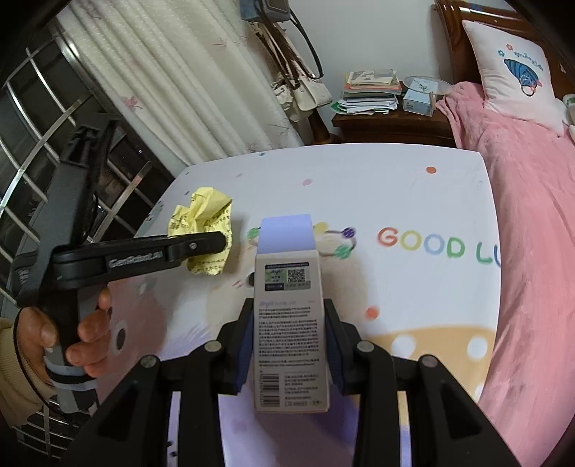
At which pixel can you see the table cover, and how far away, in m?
column 395, row 201, 0.20 m
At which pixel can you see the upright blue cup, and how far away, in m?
not in view
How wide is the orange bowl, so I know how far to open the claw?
no orange bowl in this image
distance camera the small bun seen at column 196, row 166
no small bun visible
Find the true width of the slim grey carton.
0.03 m
